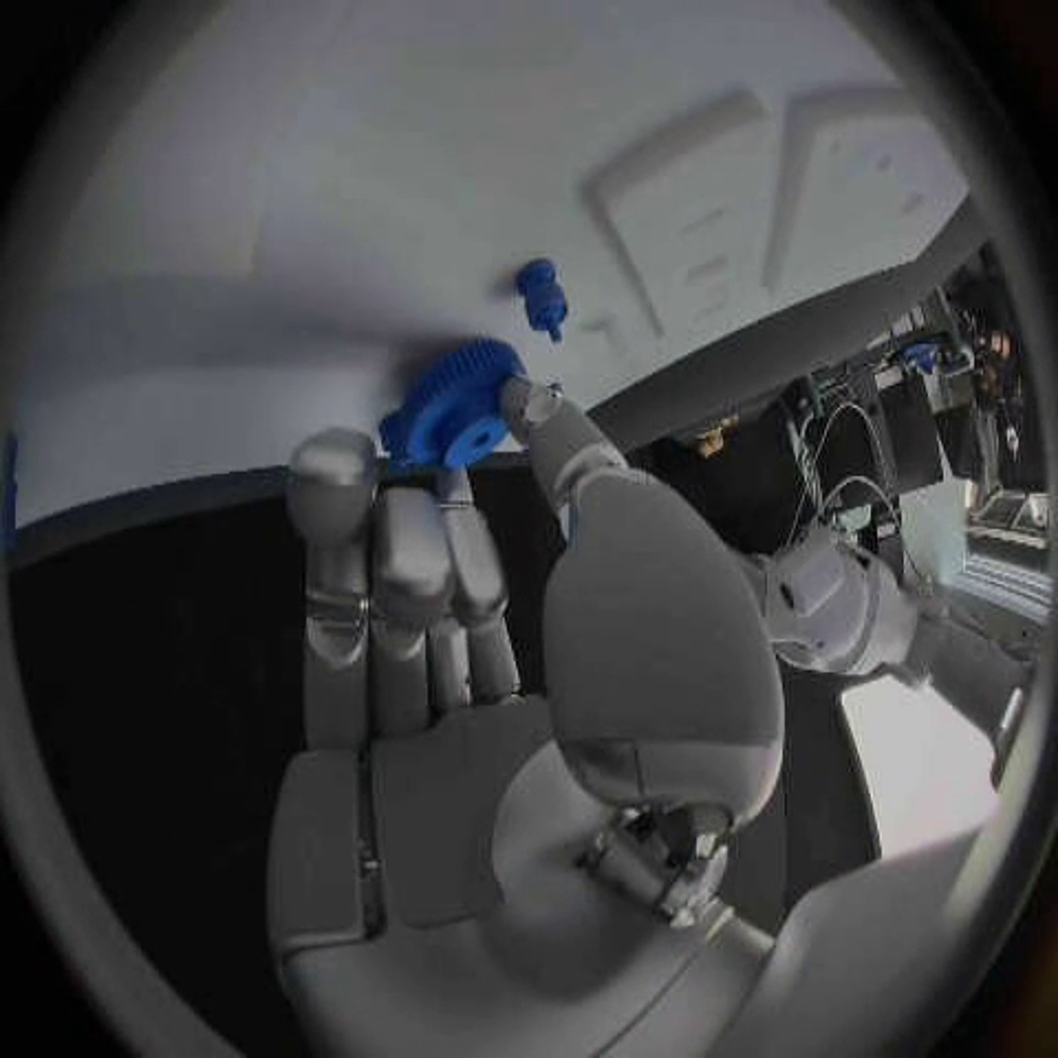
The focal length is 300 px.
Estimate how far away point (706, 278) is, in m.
0.094
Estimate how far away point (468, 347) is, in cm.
10.8
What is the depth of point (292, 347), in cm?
6.9
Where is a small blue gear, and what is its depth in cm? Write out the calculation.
Pixel: (450, 417)
Endpoints: (423, 374), (494, 446)
Size in pixels = sqrt((494 - 423)^2 + (446 - 374)^2) = 101 px
Real size ≈ 4.2 cm
Depth = focal length * real size / size in pixels = 300 * 4.2 / 101 = 12.5 cm
